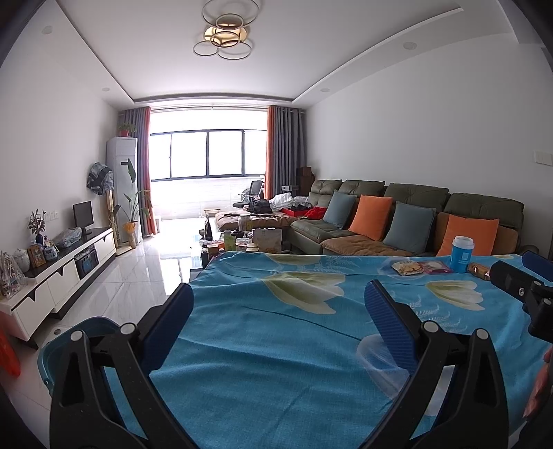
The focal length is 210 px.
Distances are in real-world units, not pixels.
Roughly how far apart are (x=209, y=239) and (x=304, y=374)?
157.1 cm

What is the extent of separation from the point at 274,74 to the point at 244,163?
260.5cm

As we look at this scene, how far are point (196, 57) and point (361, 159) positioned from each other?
238.3 cm

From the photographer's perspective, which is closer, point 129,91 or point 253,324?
point 253,324

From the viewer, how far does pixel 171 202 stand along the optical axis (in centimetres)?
433.9

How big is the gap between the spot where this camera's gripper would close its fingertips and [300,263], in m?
0.332

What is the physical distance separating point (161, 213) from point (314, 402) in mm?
4905

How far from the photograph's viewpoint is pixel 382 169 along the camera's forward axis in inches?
84.07

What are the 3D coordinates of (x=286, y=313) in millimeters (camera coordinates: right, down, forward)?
(10, 132, 285)

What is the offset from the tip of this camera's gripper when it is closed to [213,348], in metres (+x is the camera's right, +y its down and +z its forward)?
(-0.075, 0.112, 0.074)

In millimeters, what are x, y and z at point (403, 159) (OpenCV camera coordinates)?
(1258, -630, 1820)

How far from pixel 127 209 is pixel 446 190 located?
3.955 meters

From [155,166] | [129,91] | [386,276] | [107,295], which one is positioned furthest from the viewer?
[155,166]

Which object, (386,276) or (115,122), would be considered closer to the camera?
(386,276)

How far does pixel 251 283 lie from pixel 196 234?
345.3cm

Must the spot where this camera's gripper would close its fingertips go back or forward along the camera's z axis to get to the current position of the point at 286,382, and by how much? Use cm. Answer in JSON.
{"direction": "forward", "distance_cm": 3.2}

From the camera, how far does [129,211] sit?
8.931 ft

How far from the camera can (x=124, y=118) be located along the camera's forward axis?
2733 mm

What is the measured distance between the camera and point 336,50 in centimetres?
167.2

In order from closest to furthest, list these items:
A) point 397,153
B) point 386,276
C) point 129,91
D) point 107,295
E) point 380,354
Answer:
point 380,354 → point 386,276 → point 107,295 → point 397,153 → point 129,91

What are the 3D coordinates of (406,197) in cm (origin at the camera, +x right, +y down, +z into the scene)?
(111.5, -21.4, 162.5)

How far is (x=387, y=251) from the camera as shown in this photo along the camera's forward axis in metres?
1.413

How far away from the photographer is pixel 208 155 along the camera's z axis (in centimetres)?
442.9

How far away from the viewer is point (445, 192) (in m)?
1.305

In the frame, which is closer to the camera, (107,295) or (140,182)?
(107,295)

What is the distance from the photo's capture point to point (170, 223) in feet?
14.063

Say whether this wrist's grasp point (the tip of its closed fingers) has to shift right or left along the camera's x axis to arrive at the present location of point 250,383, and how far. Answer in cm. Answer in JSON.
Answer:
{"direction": "left", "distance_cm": 2.8}
